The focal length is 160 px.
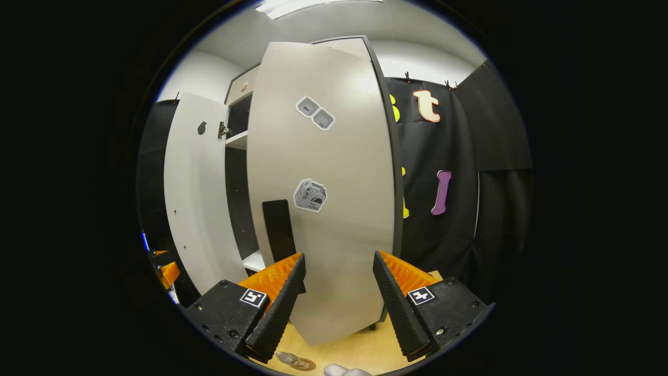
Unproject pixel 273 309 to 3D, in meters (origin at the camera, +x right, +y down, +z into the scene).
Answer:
(-0.035, 0.071, 0.062)

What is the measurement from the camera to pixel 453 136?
2.073ft

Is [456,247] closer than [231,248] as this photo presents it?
No

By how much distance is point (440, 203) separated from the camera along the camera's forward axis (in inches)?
28.54

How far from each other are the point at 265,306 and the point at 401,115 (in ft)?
3.175

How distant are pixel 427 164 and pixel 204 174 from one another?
949 millimetres

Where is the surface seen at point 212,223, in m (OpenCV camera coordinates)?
(-0.344, 0.074, 0.332)

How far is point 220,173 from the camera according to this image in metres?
0.364

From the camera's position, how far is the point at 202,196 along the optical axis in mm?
304

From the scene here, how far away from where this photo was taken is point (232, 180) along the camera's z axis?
41.8cm

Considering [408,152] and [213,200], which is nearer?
[213,200]

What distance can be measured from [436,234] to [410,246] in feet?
0.573

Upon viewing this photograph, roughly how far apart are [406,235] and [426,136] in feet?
2.100

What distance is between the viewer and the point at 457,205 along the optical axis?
69.8 cm

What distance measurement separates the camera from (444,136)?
2.137 ft

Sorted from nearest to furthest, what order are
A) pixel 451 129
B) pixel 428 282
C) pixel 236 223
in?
pixel 428 282 → pixel 236 223 → pixel 451 129

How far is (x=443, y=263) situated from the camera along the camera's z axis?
76.3 cm
